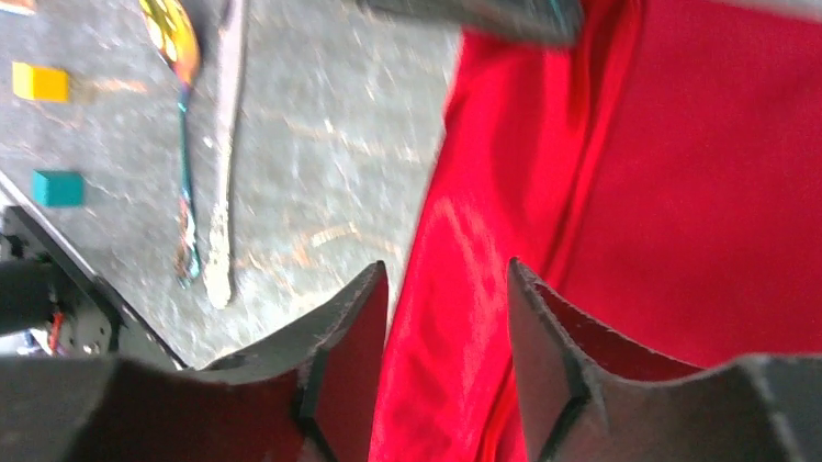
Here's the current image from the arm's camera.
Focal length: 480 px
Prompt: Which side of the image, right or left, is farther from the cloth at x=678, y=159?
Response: left

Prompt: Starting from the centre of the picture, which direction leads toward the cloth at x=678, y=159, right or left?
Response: right

